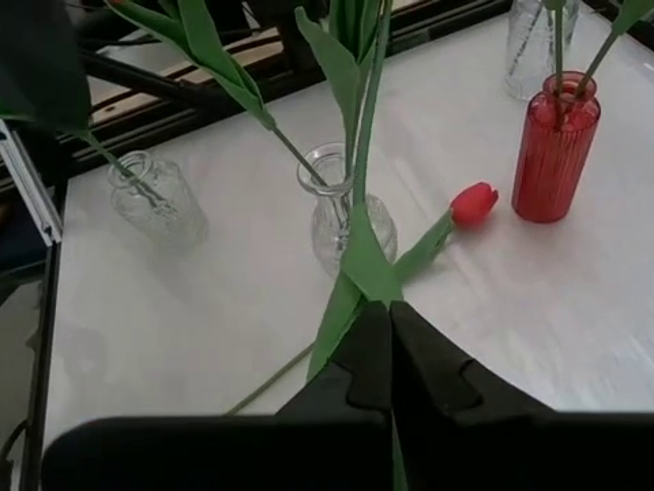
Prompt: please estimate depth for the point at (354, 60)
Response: 19.6 centimeters

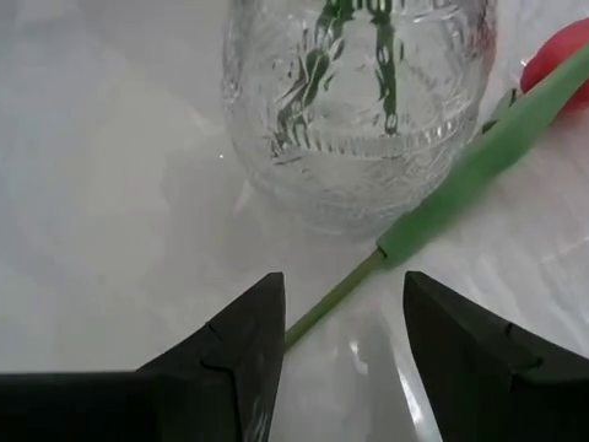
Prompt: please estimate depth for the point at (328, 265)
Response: 14.5 centimeters

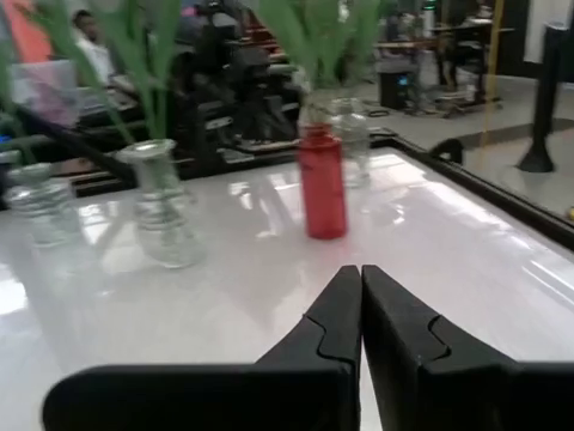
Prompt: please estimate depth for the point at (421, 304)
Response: 7.7 centimeters

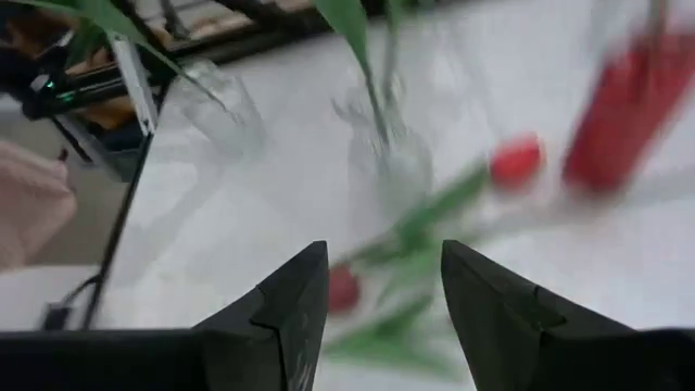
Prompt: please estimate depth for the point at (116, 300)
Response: 38.2 centimeters

